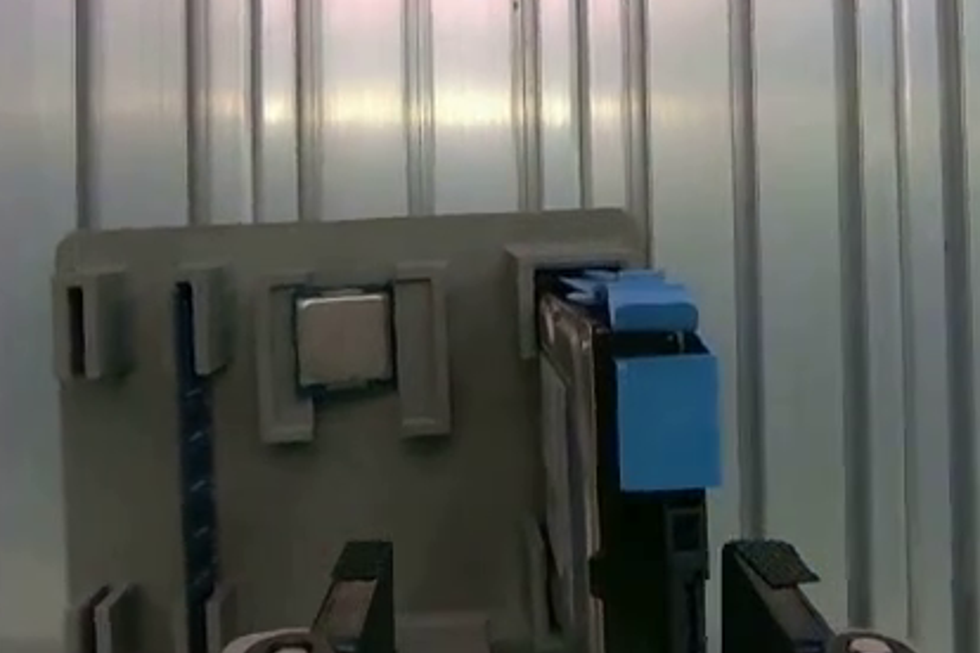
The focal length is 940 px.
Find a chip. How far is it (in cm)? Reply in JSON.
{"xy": [344, 339], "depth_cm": 32.3}
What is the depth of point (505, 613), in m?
0.332
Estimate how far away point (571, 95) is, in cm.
34.7
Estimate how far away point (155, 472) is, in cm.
32.7
